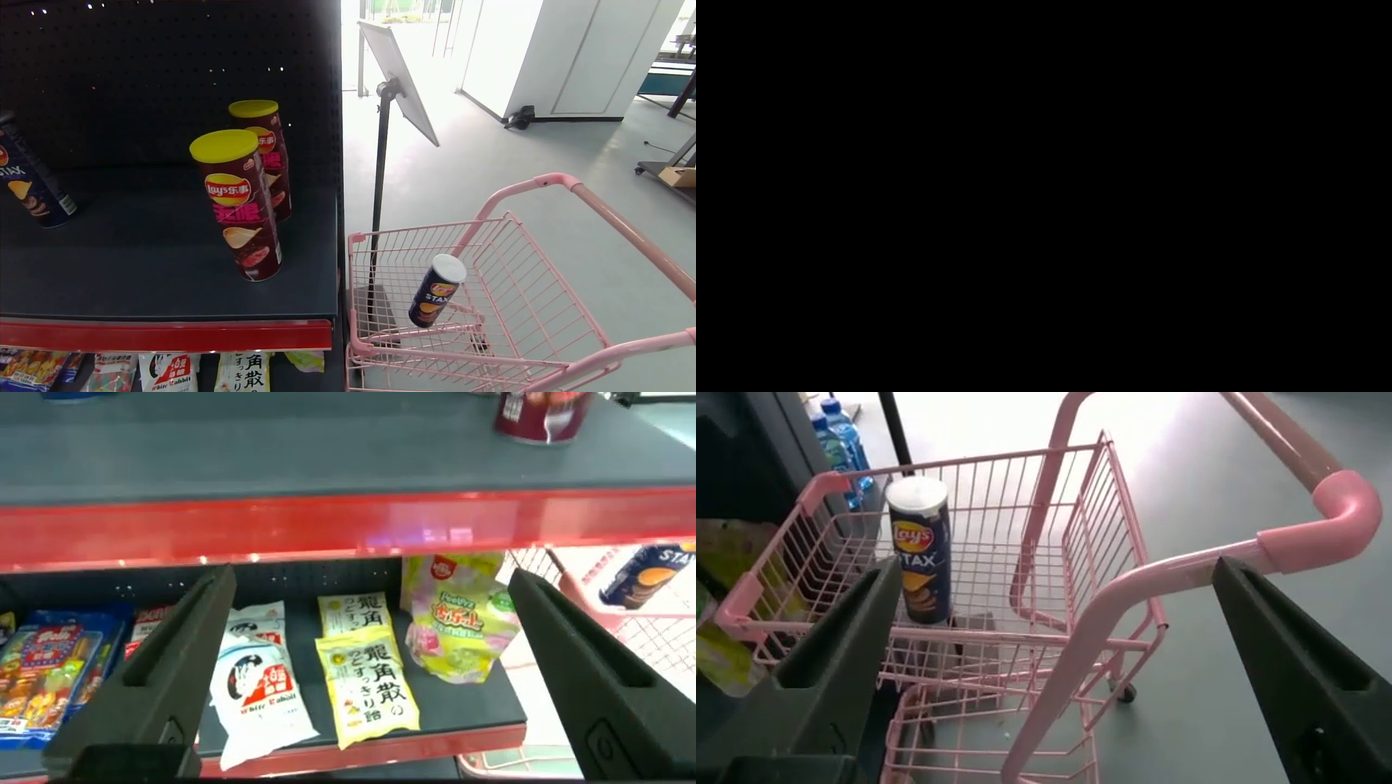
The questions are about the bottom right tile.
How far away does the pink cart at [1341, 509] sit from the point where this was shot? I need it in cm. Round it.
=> 26 centimetres.
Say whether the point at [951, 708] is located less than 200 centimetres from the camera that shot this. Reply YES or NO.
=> YES.
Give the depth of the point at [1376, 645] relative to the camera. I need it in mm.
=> 1348 millimetres.
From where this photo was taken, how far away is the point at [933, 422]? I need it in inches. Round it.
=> 94 inches.
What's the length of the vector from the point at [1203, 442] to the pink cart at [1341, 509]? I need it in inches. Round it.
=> 84 inches.
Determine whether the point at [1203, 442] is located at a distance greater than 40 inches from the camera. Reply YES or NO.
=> YES.
